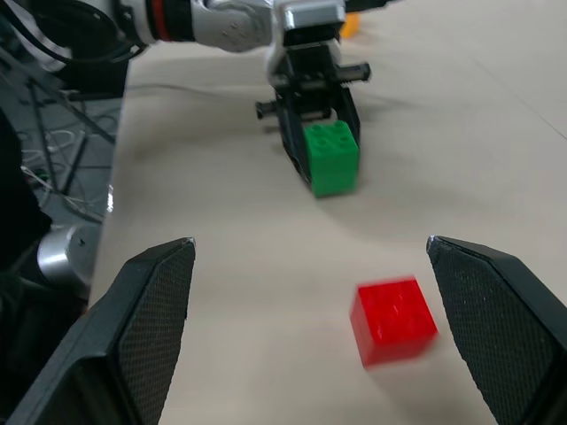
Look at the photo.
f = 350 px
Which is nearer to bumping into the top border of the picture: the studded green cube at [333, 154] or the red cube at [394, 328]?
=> the studded green cube
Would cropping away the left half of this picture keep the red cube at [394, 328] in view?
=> yes
